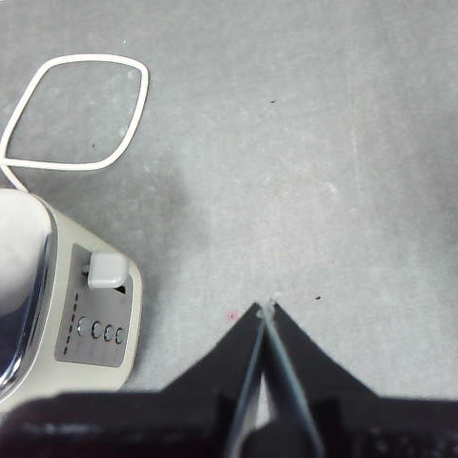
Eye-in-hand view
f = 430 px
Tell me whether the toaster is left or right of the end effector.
Left

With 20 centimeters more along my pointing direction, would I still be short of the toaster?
Nope

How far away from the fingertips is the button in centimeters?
Approx. 25.6 centimeters

